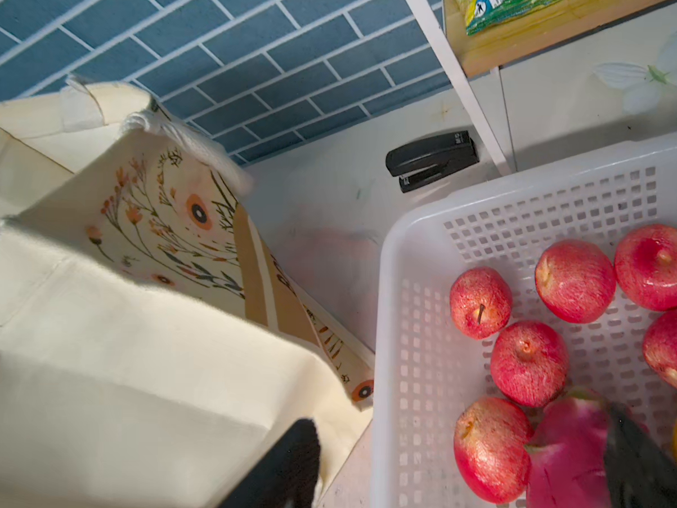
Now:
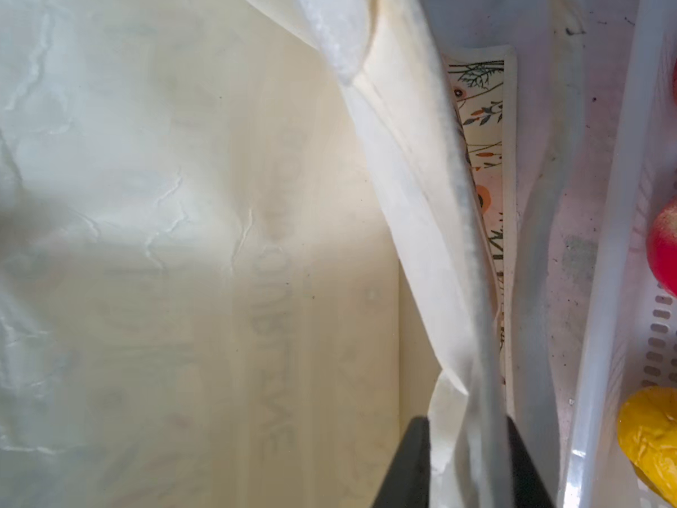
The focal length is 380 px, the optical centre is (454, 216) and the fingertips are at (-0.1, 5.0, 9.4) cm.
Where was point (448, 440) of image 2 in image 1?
out of view
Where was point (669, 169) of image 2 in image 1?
[479, 379]
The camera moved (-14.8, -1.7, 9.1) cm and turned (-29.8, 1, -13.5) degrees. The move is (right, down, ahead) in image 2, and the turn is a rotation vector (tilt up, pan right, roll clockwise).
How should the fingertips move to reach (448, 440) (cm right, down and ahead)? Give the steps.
Same point in image 1: out of view, so can't triangulate
Depth by eye: about 8.6 cm
Right of the camera: about -0.1 cm
Down from the camera: about 4.7 cm
From the fingertips = (right, down, depth) - fingertips = (-0.1, 4.7, 8.6) - (-0.1, 5.0, 9.4) = (0.0, -0.3, -0.8) cm
Between the fingers? yes
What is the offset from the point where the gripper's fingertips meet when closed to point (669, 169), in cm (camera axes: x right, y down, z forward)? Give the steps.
Same point in image 1: (479, 379)
Lens distortion: small
With the camera's turn undone = (479, 379) rotated by (29.8, -1, 13.5) degrees = (457, 174)
Shift in x = 457 - 669 = -212 px
Pixels from centre = 457 - 454 = 3 px
Depth = (focal length * move right - pixels from centre * move ahead) / shift = (380 * (-14.8) - 3 * 9.1) / (-212) = (-5624 - 27.3) / (-212) = -5651.3 / (-212) = 26.7 cm
Right of the camera: about 15.1 cm
Down from the camera: about -3.1 cm
From the fingertips = (right, down, depth) - fingertips = (15.1, -3.1, 26.7) - (-0.1, 5.0, 9.4) = (15.2, -8.1, 17.3) cm
Between the fingers? no
